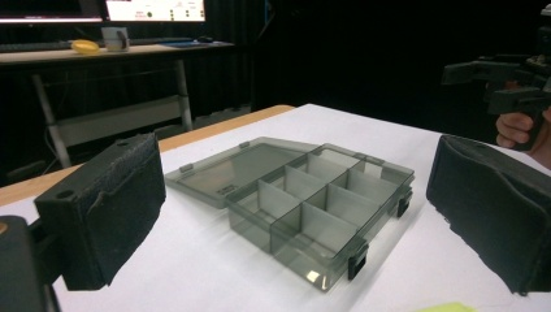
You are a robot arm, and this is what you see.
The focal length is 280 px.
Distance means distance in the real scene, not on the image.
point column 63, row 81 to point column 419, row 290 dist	205.2 cm
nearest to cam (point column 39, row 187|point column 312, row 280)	point column 312, row 280
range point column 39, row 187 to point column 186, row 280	31.5 cm
